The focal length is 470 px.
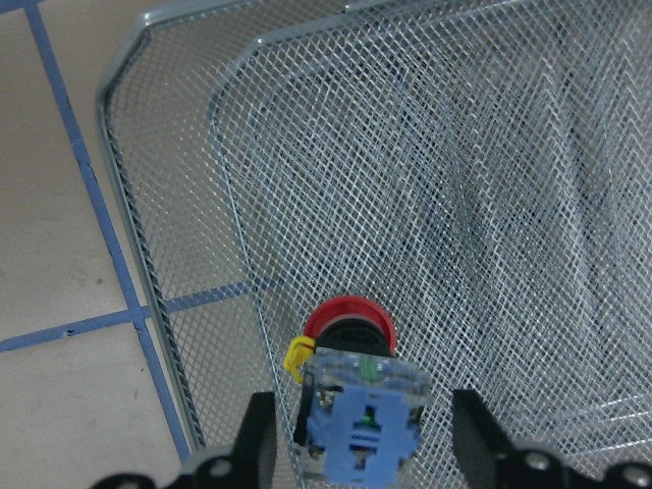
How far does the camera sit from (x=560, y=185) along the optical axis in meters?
0.304

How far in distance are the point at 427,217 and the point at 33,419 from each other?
0.358 meters

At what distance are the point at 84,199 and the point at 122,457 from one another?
21.5 cm

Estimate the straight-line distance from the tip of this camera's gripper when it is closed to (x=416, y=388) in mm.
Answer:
29

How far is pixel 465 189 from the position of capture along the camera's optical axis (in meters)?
0.304

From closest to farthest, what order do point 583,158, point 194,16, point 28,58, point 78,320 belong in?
point 194,16
point 583,158
point 28,58
point 78,320

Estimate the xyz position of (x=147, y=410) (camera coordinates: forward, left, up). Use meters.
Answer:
(0.381, 0.150, -0.137)

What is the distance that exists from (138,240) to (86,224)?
190mm

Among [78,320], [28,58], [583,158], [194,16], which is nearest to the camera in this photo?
[194,16]

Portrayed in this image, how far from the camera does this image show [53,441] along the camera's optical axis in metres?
0.389

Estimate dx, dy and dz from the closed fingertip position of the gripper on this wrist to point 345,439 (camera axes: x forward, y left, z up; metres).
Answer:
(0.020, 0.006, -0.016)

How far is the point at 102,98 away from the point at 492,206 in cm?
23.2

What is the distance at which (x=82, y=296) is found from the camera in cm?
36.5

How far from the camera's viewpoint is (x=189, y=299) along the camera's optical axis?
1.186 feet

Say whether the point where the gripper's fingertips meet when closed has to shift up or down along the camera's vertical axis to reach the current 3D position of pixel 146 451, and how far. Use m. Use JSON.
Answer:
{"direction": "down", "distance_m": 0.114}

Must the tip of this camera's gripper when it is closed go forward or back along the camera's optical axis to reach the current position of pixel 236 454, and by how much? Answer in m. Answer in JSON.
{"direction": "back", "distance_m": 0.044}

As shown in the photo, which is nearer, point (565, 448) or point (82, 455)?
point (565, 448)

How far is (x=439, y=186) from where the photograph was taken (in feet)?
0.998

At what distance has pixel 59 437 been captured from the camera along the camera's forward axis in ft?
1.274

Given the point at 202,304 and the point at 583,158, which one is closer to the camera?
the point at 583,158

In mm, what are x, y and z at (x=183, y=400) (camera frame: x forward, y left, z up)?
(247, 78, -84)

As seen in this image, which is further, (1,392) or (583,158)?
(1,392)

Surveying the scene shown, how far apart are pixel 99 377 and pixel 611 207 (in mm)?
398

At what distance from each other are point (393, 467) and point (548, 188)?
8.20 inches

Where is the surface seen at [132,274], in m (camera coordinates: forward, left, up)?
(0.360, 0.152, -0.026)

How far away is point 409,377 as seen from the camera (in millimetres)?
183

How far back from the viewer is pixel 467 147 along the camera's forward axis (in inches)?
11.87
